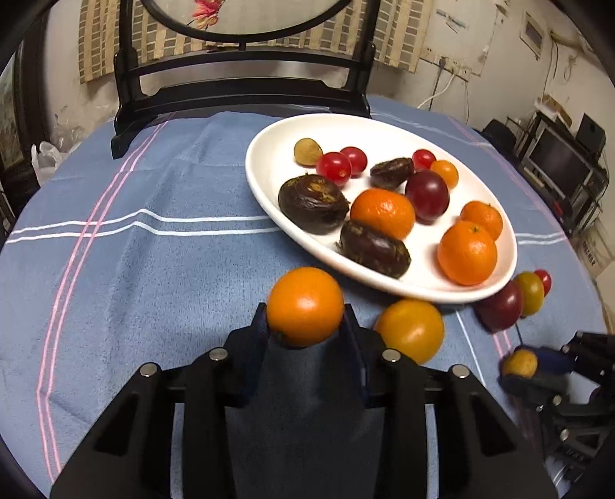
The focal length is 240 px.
In this image, is the orange fruit at pixel (x=304, y=306) narrower than 2.5 inches? -> yep
Say the depth of the orange fruit at pixel (x=304, y=306). [inches] -> Roughly 3.9 inches.
